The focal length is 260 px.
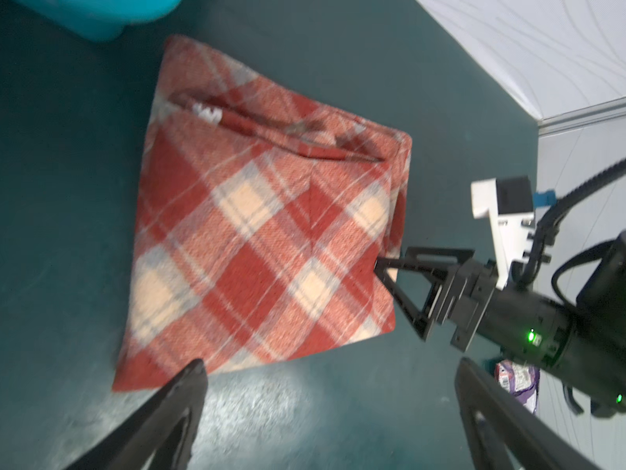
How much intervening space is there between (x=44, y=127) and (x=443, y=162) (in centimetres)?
41.8

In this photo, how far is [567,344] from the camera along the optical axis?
0.605ft

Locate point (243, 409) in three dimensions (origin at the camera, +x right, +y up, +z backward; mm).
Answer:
(-58, -139, -233)

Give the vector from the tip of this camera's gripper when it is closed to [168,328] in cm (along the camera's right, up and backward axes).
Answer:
(-10.8, -1.3, -10.1)

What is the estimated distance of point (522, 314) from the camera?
0.201 meters

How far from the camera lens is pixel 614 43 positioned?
37.9 centimetres

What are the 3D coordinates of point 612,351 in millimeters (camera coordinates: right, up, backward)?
(209, -76, -169)

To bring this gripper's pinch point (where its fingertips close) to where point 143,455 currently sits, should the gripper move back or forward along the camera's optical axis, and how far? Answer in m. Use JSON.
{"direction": "back", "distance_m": 0.026}

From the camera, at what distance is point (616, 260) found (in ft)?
0.512

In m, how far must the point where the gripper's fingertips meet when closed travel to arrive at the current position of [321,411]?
0.212

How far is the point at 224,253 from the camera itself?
212mm

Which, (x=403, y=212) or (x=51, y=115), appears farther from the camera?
(x=403, y=212)

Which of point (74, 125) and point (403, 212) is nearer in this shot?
point (74, 125)

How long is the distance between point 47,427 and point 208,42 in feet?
0.896

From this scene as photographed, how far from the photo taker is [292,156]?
23.8 centimetres

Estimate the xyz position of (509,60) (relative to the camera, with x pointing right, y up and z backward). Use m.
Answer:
(0.359, 0.296, -0.444)

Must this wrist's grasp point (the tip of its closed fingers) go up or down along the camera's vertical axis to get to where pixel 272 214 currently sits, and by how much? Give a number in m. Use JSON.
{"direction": "up", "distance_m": 0.065}

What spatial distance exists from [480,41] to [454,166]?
213 mm

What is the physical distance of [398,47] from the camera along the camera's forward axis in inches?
13.13

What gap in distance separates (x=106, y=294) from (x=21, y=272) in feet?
0.139

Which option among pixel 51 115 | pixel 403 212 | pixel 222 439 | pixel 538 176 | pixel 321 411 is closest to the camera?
pixel 51 115

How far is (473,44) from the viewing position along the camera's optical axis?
0.417 meters

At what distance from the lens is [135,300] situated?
188 millimetres

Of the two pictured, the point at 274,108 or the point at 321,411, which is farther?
the point at 321,411

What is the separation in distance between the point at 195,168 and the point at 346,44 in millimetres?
219

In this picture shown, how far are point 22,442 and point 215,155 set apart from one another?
0.200 meters

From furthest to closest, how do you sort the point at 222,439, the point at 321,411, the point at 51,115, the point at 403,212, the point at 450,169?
the point at 450,169 → the point at 403,212 → the point at 321,411 → the point at 222,439 → the point at 51,115
